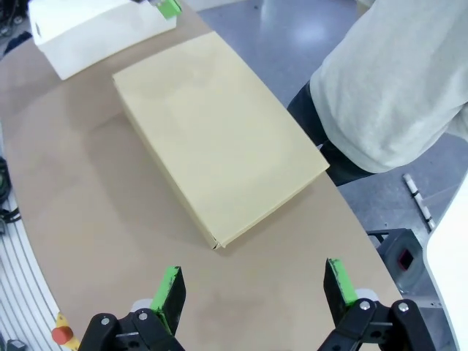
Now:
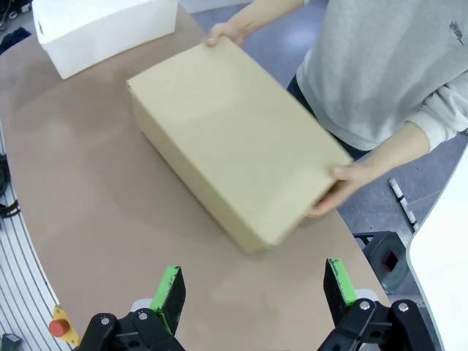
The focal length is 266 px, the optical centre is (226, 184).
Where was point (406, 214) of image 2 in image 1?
[421, 210]
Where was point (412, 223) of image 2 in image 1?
[427, 219]
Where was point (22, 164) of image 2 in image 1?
[22, 168]
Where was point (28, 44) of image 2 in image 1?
[26, 46]
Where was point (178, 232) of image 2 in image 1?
[182, 237]
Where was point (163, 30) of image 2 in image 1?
[163, 25]
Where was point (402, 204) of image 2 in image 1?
[417, 200]
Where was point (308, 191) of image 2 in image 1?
moved
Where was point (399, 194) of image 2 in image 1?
[414, 190]
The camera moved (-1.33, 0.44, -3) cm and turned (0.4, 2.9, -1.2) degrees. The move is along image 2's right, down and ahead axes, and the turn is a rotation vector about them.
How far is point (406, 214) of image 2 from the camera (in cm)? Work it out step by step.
Same point in image 1: (421, 210)
Lens distortion: too large to triangulate
Depth ≈ 147.8 cm
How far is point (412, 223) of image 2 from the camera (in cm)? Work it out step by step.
Same point in image 1: (427, 219)
Lens distortion: too large to triangulate
Depth ≈ 145.2 cm
